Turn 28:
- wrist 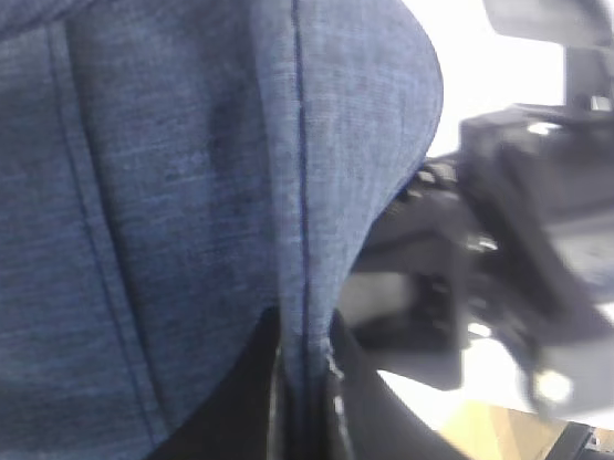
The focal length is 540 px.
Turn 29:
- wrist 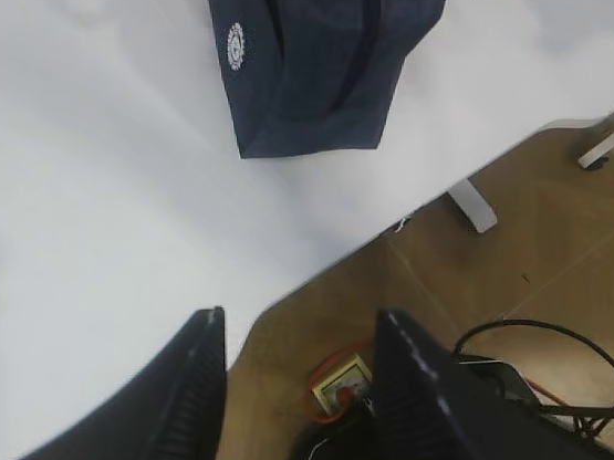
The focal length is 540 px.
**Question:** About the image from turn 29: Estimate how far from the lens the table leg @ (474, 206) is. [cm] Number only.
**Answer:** 120.6

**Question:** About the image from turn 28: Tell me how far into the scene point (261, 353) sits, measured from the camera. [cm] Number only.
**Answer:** 9.5

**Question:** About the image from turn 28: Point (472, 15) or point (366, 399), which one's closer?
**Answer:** point (366, 399)

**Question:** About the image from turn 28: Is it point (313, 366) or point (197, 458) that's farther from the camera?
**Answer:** point (313, 366)

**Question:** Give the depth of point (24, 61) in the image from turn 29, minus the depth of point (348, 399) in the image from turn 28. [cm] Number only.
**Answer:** 38.7

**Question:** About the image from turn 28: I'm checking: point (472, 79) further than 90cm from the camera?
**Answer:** No.

